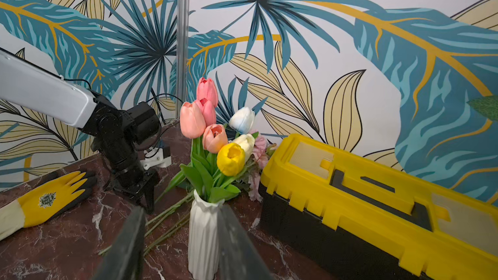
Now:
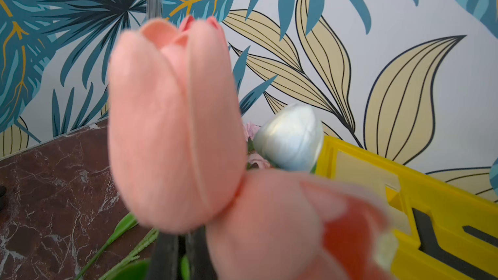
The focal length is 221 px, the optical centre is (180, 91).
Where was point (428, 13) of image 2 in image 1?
[345, 57]
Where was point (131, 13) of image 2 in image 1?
[165, 56]
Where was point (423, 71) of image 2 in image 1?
[349, 91]
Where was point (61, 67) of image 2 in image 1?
[121, 96]
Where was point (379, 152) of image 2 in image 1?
[335, 145]
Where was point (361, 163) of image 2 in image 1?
[312, 148]
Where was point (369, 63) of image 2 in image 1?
[320, 87]
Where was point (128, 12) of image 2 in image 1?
[164, 56]
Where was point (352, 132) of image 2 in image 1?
[318, 133]
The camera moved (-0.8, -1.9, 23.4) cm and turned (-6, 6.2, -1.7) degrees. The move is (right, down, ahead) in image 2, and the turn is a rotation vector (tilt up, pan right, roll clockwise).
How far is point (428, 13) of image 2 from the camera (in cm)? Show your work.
Match in image 1: (345, 57)
Lens distortion: small, but non-square pixels can throw off triangulation
Depth by eye ≈ 29.3 cm
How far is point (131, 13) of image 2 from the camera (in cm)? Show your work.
Match in image 1: (165, 56)
Lens distortion: small, but non-square pixels can throw off triangulation
Depth by eye ≈ 62.1 cm
